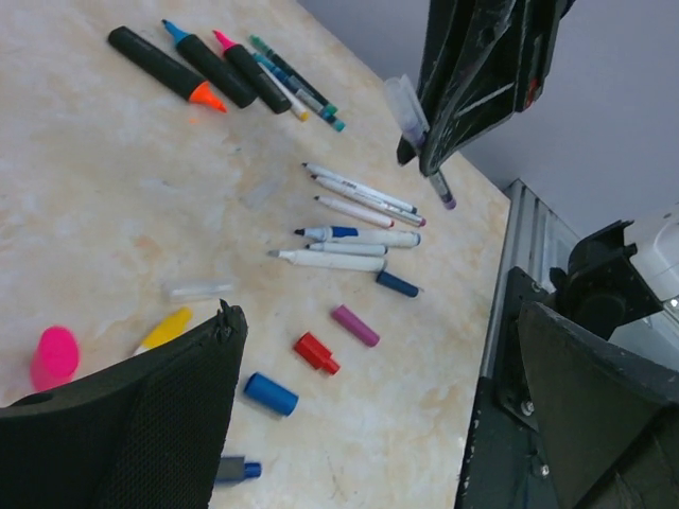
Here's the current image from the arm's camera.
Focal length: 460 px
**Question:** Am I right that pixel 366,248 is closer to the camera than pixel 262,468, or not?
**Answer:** No.

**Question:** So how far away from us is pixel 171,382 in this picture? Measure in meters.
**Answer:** 0.100 meters.

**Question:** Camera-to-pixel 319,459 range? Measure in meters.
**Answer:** 0.290 meters.

